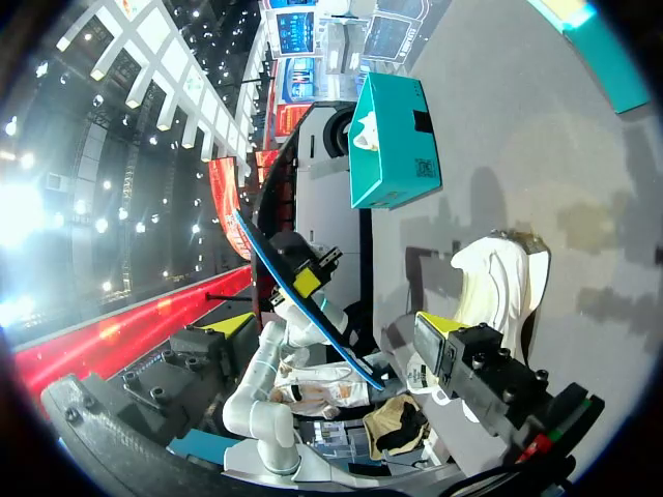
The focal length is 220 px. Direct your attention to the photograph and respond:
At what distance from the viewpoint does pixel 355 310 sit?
2.765 meters

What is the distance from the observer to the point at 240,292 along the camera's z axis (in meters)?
6.235

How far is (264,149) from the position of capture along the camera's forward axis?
5.920 m

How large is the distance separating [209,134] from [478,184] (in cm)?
720.2

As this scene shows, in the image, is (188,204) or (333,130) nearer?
(333,130)

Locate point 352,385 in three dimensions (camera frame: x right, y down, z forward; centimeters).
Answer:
(11.8, 104.3, 130.0)

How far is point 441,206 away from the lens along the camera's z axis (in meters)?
0.438

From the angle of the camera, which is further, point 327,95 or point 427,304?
point 327,95

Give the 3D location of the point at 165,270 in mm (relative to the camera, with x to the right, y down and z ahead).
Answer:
(-4556, 861, 4516)

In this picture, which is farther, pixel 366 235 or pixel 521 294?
pixel 366 235

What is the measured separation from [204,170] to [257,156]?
5.899 feet

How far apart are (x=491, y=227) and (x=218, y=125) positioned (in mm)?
7662

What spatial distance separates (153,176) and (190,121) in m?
2.016

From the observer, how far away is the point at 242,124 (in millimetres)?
6049

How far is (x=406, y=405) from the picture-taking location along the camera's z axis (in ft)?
4.977

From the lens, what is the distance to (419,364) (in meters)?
0.229

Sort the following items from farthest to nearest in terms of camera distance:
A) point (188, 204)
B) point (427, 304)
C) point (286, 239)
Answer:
1. point (188, 204)
2. point (427, 304)
3. point (286, 239)

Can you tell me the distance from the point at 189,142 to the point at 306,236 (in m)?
5.032

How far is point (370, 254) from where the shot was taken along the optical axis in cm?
282.6

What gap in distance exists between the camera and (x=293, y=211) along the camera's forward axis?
112.77 inches

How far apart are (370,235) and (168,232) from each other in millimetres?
5240

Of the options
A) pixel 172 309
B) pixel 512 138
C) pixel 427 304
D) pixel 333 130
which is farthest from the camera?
pixel 172 309

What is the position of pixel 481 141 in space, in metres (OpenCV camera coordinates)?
(0.240, -0.161, 0.280)
